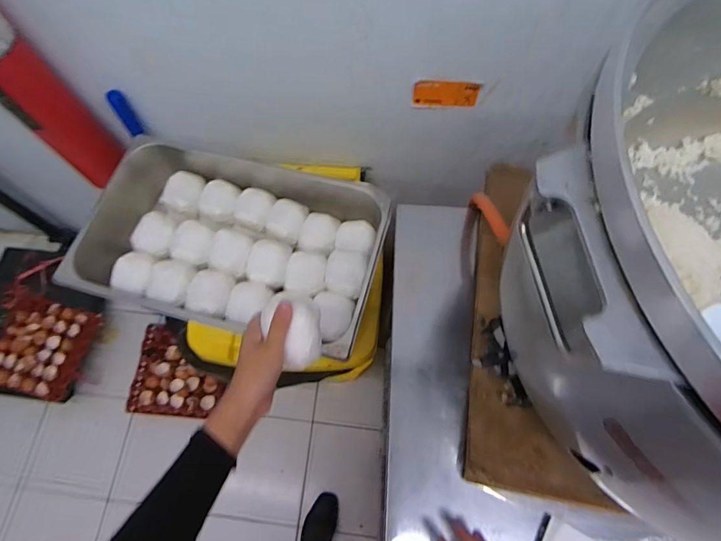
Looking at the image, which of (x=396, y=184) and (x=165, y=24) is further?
(x=396, y=184)

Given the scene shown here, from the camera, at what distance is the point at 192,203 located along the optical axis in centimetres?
83.6

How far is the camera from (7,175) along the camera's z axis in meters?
1.302

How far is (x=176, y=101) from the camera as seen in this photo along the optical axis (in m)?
0.840

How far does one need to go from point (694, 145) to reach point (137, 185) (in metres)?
0.869

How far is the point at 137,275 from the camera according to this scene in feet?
2.412

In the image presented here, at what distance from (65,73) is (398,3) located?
0.655m

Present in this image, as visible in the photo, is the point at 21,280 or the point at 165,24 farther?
the point at 21,280

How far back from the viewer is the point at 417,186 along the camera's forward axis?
105.6 centimetres

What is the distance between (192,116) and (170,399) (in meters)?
0.888

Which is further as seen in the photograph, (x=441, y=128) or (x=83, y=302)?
(x=83, y=302)

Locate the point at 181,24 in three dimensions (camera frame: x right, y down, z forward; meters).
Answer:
(-0.312, -0.424, 0.712)

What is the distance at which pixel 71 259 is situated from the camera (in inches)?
28.60

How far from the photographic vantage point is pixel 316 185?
848mm

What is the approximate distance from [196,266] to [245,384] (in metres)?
0.365

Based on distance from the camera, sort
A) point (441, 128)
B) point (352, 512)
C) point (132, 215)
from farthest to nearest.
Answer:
point (352, 512) > point (441, 128) > point (132, 215)

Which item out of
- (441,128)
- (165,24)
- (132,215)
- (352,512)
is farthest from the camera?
(352,512)

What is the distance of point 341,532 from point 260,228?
963mm

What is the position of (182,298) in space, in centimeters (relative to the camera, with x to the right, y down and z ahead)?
(-30.6, 4.8, 70.0)

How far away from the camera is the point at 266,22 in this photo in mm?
730

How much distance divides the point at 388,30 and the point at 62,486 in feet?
5.523

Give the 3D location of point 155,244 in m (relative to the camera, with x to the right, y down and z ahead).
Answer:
(-0.403, -0.051, 0.803)

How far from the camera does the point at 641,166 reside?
18.56 inches
